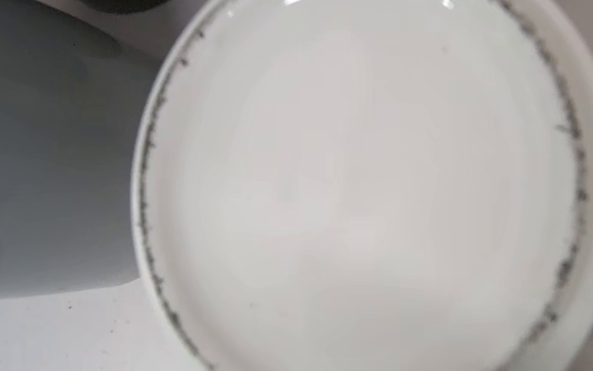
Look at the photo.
point (290,152) or point (67,175) in front: Point (290,152).
camera range to point (514,13): 2.6 inches.
point (548,327) z distance from camera: 2.4 inches.
point (499,155) camera depth: 2.7 inches.
depth at point (59,354): 8.0 inches.
distance from camera to point (227,241): 3.2 inches.
direct distance point (514,13)–point (67,175): 4.5 inches.
